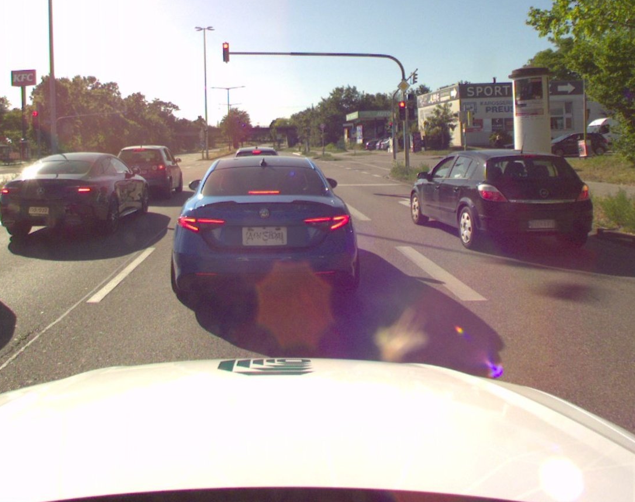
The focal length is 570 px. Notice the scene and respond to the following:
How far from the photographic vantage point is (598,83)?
55.1ft

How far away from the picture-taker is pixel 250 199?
16.8 feet

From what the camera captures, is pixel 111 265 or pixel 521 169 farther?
pixel 521 169

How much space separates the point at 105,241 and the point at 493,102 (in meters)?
53.2

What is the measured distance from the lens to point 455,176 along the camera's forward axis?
9466mm

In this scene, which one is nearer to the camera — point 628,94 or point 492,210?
point 492,210

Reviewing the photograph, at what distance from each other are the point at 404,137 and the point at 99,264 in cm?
5824

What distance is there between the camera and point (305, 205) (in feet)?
16.9

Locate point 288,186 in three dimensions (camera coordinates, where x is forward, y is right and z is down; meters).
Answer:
(5.57, -0.31, -0.64)

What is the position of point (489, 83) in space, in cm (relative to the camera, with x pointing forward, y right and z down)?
(5550, 1652, -1621)

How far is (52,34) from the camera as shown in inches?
944

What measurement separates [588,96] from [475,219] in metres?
11.5

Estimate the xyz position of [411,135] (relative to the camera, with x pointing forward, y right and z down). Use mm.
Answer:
(57014, 9143, -11520)

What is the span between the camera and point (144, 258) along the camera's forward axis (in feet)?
25.0

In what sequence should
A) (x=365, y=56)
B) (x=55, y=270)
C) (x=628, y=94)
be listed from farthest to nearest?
1. (x=365, y=56)
2. (x=628, y=94)
3. (x=55, y=270)

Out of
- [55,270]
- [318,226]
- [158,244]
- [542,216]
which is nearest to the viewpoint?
[318,226]

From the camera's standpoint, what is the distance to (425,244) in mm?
8949

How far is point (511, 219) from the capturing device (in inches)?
314

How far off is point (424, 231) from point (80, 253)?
570 centimetres

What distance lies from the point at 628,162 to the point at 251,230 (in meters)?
16.6

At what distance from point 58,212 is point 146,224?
7.71ft

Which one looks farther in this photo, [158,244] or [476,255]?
[158,244]

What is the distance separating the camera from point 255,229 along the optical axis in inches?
203
